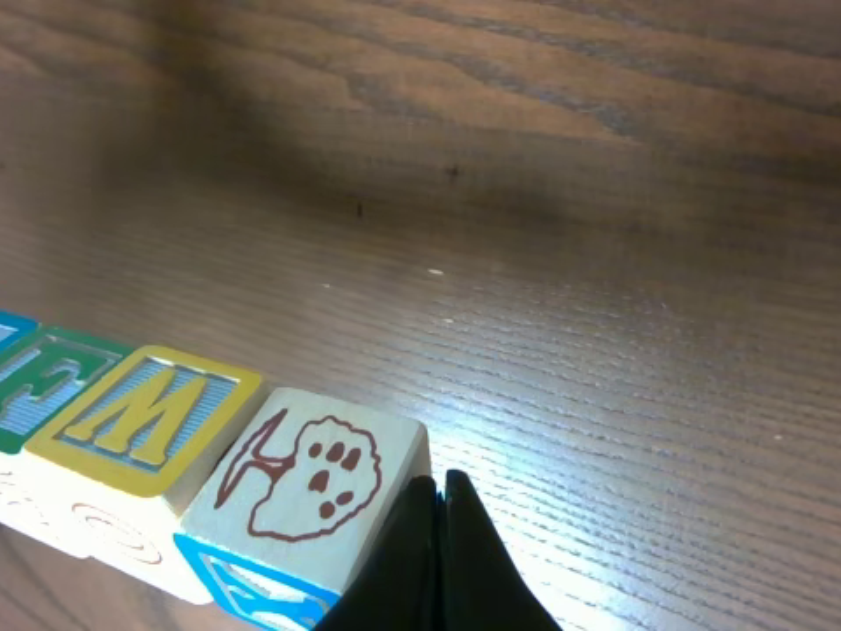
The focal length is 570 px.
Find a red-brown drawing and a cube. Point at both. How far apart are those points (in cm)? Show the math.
Red-brown drawing: at (325, 488), depth ≈ 9.0 cm
Cube: at (125, 453), depth ≈ 9.7 cm
Gap across the image ≈ 3.6 cm
Depth gap = 9.7 − 9.0 = 0.7 cm
Straight-line distance = √(gap across the image² + depth gap²) = √(3.6² + 0.7²) = 3.7 cm
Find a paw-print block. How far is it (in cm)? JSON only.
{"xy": [289, 509], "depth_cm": 8.8}
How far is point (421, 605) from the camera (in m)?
0.061
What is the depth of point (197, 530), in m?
0.087
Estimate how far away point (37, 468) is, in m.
0.100
